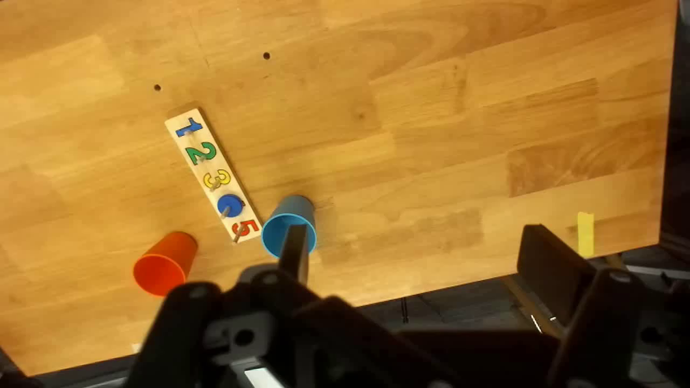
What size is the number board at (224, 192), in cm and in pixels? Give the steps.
Real size ≈ 21.6 cm
Opposite edges: (180, 115), (251, 238)
Apparent size = √((251 − 180)² + (238 − 115)²) = 142 px
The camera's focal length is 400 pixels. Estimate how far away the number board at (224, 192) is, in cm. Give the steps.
Distance from the camera = focal length × real size / apparent size = 400 × 21.6 / 142 = 60.8 cm
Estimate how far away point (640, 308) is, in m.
0.097
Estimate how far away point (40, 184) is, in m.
0.617
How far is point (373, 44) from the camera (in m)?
0.523
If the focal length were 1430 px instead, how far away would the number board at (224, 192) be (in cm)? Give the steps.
Distance from the camera = focal length × real size / apparent size = 1430 × 21.6 / 142 = 217.5 cm
